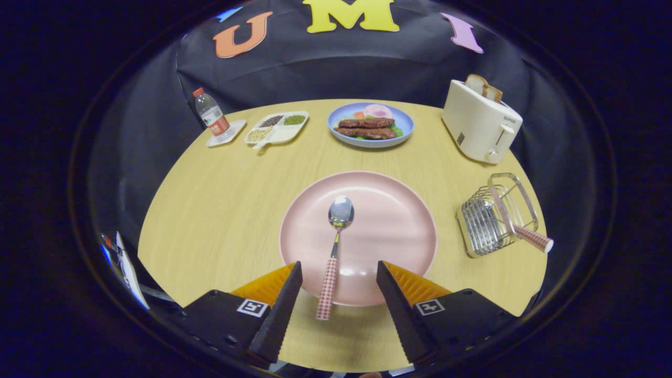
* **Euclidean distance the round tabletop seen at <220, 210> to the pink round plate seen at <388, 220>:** 29.9 cm
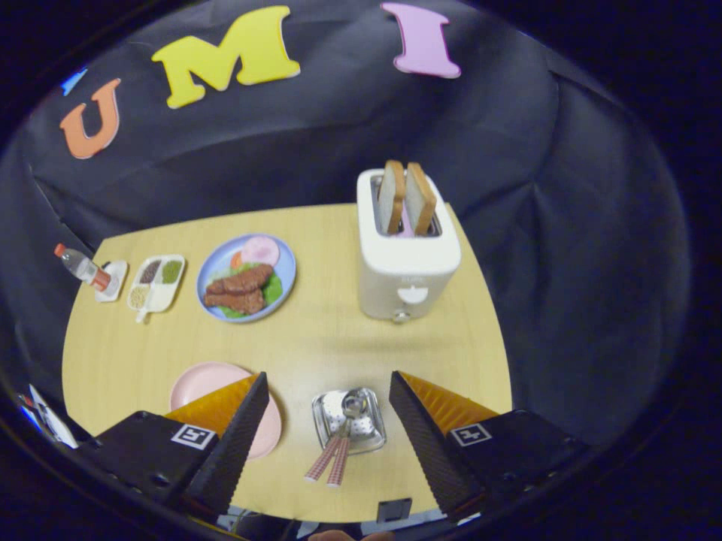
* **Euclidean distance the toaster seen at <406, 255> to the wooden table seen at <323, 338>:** 20.4 cm
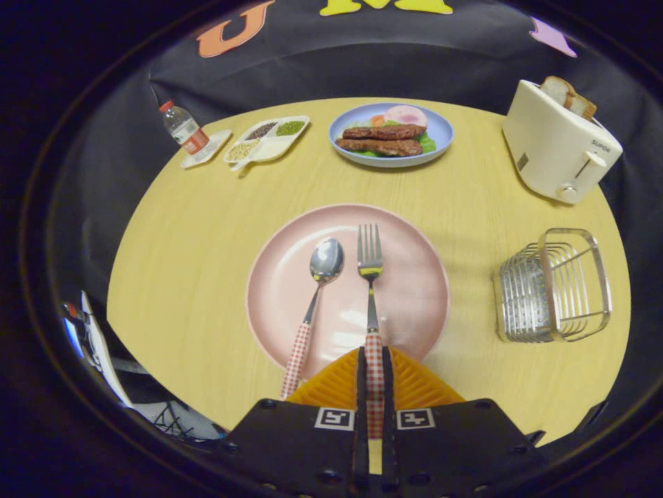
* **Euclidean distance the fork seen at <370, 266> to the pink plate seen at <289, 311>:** 10.0 cm
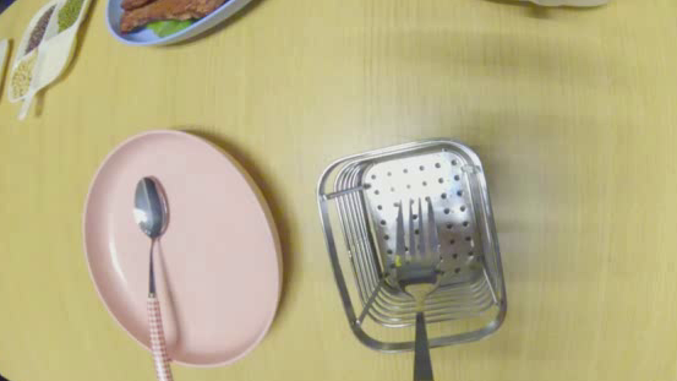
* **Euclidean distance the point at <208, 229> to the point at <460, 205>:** 19.4 cm
